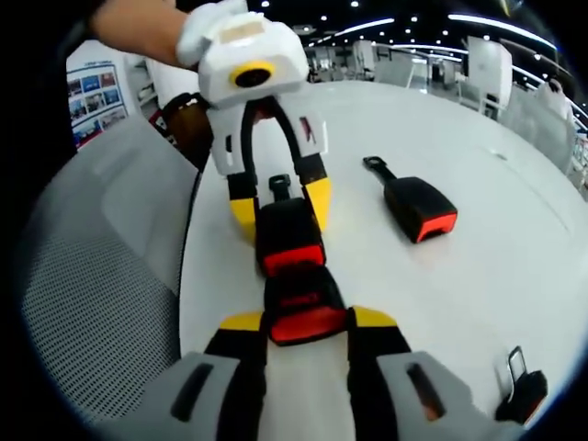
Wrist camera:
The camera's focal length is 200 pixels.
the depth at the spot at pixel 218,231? 20.8 cm
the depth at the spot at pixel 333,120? 42.6 cm
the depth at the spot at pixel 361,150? 29.0 cm
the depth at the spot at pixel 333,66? 423.1 cm
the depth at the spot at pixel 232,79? 8.9 cm
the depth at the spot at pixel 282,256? 13.4 cm
